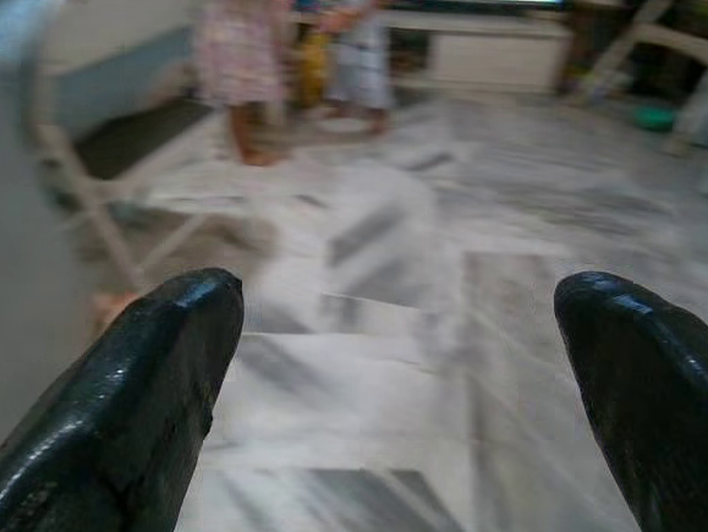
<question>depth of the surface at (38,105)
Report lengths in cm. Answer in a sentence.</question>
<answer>Along the camera's viewing axis, the surface at (38,105) is 79.7 cm out.</answer>
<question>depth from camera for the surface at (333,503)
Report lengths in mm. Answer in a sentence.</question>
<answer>The surface at (333,503) sits 862 mm from the camera.</answer>
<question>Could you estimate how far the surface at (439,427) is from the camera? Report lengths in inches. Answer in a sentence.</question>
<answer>Relative to the camera, the surface at (439,427) sits at a depth of 38.1 in.</answer>
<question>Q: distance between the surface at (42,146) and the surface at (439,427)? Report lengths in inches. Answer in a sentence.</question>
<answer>The estimated distance from the surface at (439,427) to the surface at (42,146) is 34.5 in.</answer>
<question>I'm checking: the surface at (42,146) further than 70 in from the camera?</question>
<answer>no</answer>
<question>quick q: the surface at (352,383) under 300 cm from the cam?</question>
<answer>yes</answer>
